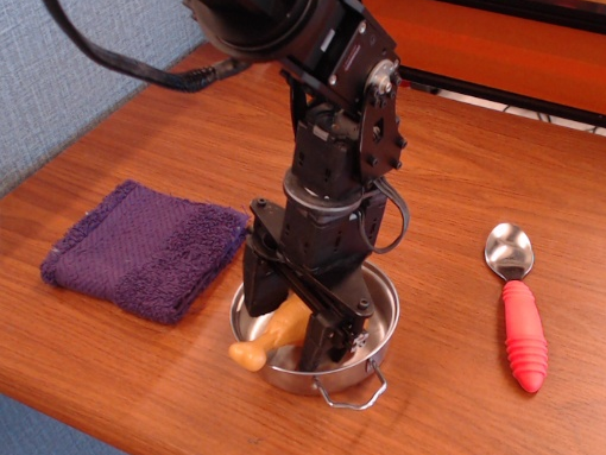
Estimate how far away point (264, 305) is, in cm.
43.3
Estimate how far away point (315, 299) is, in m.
0.38
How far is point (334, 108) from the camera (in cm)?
34.1
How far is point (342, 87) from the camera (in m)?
0.29
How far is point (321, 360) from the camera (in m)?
0.39
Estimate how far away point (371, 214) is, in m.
0.37
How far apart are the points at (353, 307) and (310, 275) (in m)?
0.03
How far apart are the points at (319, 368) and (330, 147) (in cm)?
12.7
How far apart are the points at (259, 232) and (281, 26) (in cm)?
18.6
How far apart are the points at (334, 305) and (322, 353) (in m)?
0.03
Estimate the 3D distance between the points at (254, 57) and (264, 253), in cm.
17.4
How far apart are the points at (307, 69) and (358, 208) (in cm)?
10.0
